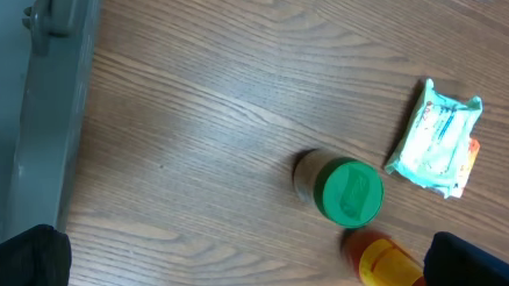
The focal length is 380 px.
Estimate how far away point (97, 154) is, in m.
0.394
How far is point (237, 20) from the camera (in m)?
0.419
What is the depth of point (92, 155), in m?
0.393
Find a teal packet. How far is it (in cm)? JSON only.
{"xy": [432, 159], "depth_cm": 44.2}
